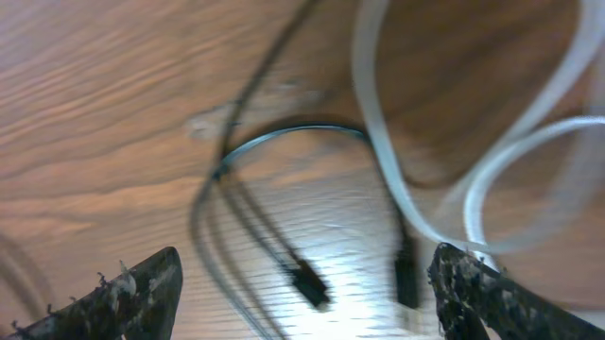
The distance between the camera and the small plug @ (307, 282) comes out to 7 inches.
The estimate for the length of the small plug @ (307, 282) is 1 inch.
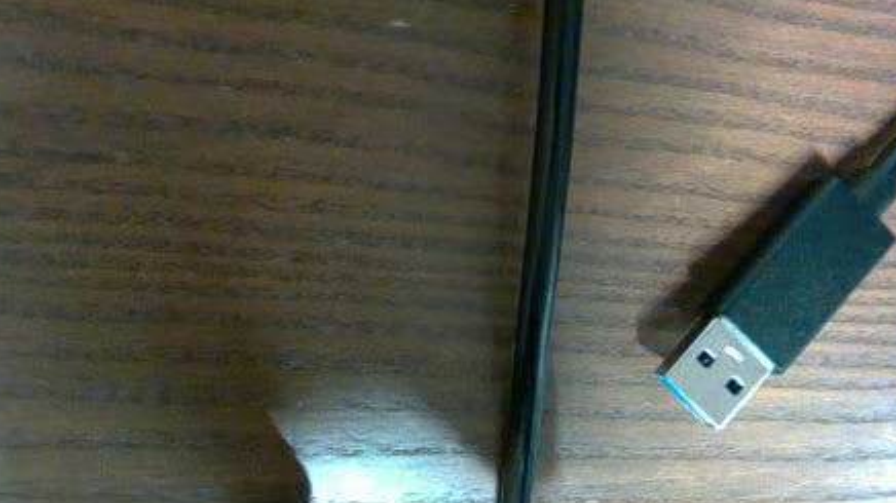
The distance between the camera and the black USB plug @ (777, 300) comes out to 4 inches.
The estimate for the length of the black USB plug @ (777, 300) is 2 inches.
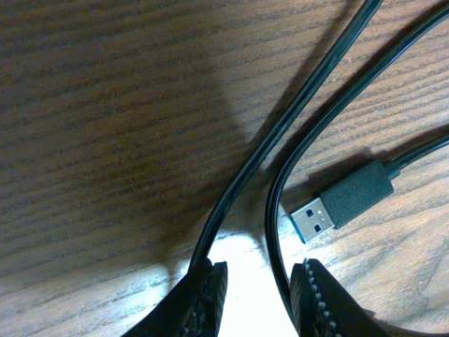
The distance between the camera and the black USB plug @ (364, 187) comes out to 4 inches.
